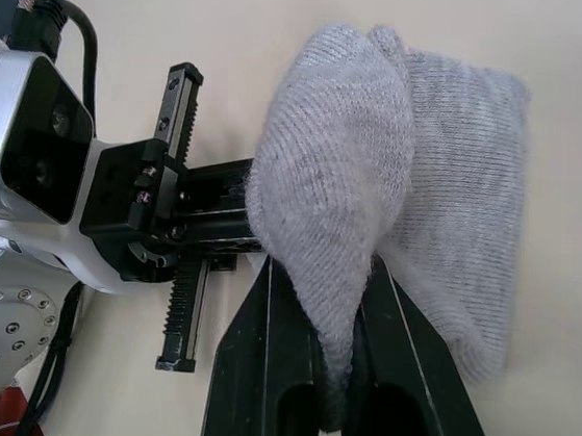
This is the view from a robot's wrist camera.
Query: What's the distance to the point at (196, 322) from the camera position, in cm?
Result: 16.2cm or so.
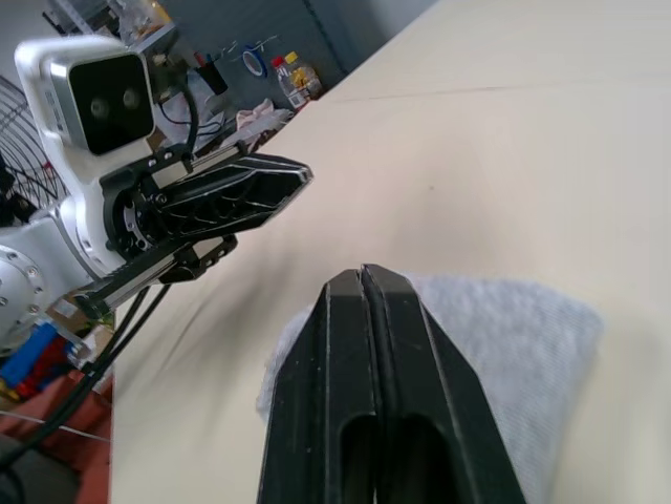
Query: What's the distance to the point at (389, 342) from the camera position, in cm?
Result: 6.6cm or so.
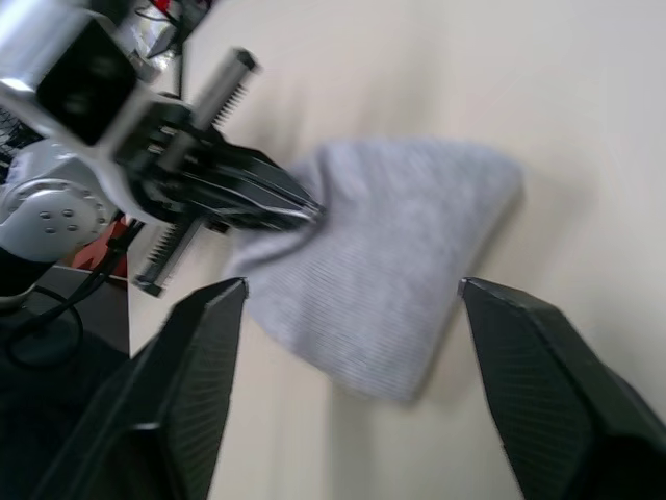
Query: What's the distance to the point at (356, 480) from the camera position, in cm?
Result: 13.9cm or so.
